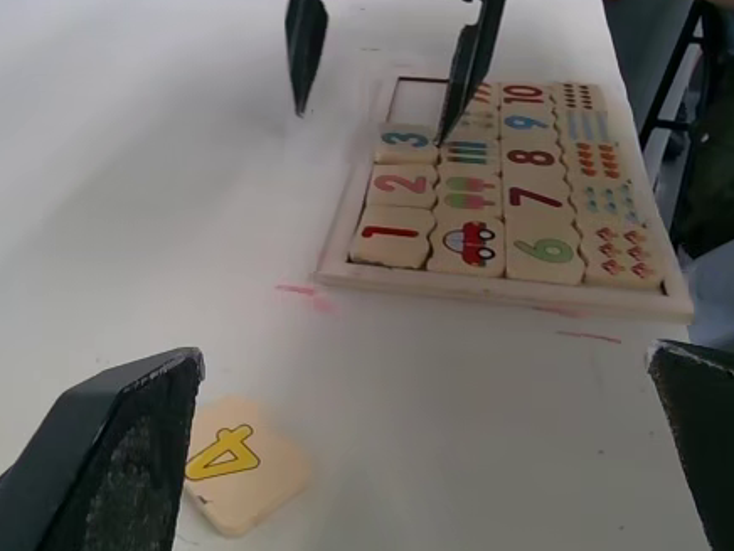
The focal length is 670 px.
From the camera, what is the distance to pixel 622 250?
24.4 cm

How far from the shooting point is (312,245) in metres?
0.26

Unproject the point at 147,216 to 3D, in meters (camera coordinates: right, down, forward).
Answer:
(-0.090, -0.024, 0.270)

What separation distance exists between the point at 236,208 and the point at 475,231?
99mm

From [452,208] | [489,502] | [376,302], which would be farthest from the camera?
[452,208]

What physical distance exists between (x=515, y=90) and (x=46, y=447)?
1.117 ft

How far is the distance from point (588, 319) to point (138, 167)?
20.6cm

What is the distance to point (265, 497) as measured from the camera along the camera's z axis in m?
0.17

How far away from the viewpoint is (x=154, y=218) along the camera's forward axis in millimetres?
269

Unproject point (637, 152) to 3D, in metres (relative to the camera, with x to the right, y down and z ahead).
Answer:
(0.126, -0.057, 0.310)

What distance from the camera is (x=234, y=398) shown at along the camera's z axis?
0.19 metres

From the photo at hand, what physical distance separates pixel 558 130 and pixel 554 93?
0.05 meters

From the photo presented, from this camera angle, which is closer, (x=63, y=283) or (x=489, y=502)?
(x=489, y=502)

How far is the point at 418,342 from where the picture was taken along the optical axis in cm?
21.2

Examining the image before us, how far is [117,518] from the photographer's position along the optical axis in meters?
0.07

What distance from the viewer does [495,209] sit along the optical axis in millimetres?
265

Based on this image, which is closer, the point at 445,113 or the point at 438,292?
the point at 438,292

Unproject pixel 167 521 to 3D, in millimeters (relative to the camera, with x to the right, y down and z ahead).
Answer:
(-26, 32, 85)

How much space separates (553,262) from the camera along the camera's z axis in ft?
0.78

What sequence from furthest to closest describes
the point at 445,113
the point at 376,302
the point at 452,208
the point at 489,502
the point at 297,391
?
the point at 445,113, the point at 452,208, the point at 376,302, the point at 297,391, the point at 489,502

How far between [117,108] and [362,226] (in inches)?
7.05

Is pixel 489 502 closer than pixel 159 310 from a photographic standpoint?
Yes

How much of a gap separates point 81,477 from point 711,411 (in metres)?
0.08
